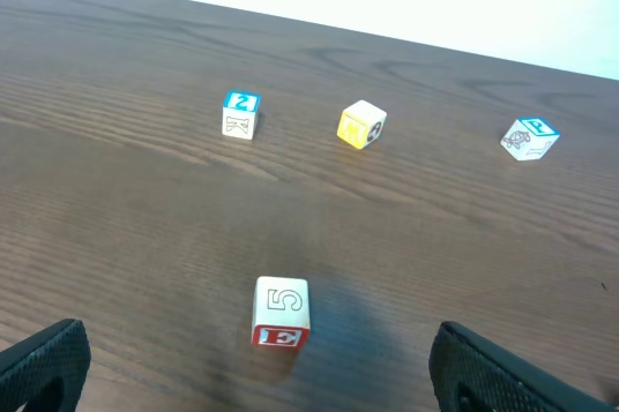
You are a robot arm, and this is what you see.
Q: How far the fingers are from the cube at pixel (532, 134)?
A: about 38.0 centimetres
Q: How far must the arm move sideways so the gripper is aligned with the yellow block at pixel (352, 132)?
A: right 9.0 centimetres
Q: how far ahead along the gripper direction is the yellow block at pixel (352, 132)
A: about 27.6 centimetres
